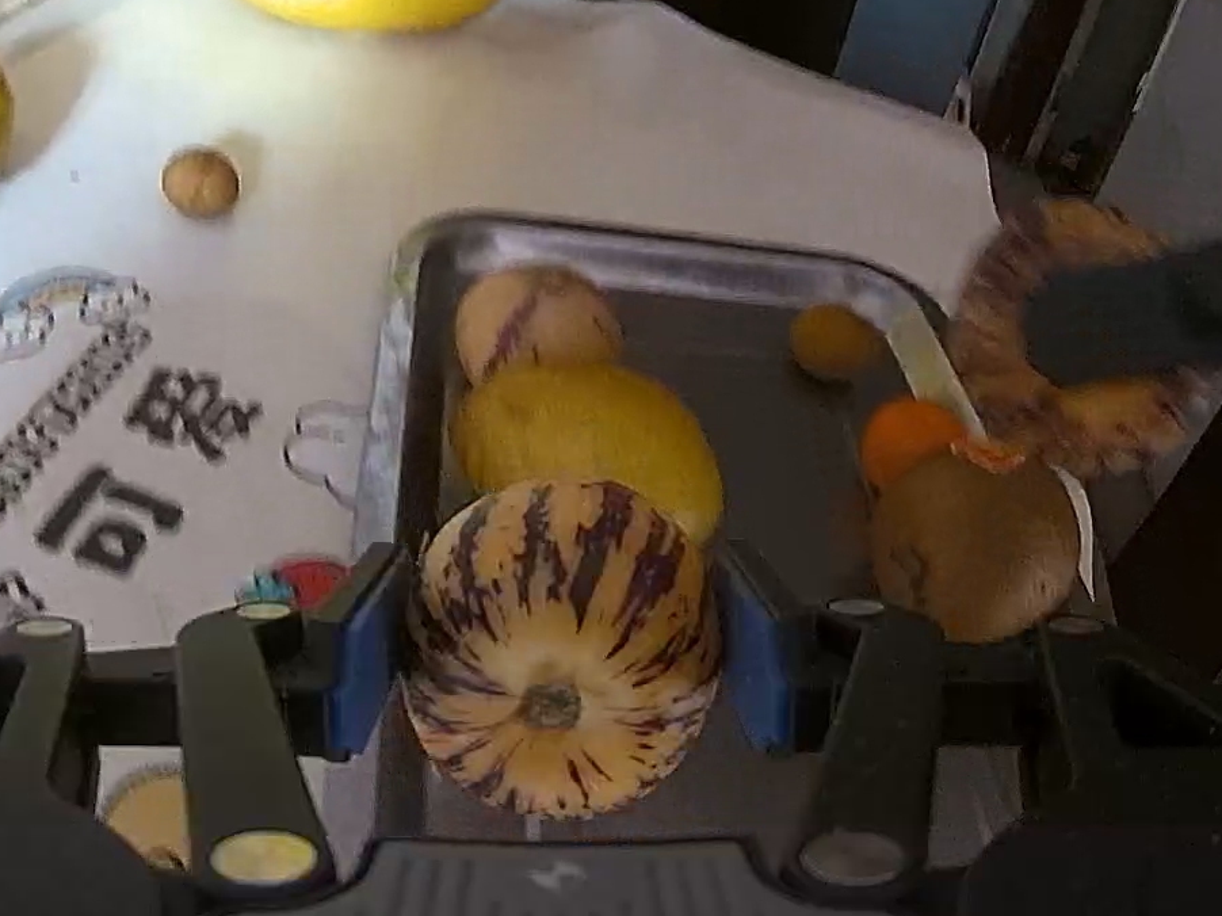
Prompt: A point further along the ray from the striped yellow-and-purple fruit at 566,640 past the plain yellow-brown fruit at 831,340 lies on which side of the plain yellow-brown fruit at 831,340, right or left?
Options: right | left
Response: right

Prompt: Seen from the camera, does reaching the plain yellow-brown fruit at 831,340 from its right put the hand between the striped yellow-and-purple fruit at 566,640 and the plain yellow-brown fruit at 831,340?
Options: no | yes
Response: no

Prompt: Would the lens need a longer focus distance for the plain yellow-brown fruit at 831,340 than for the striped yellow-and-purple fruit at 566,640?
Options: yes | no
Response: yes

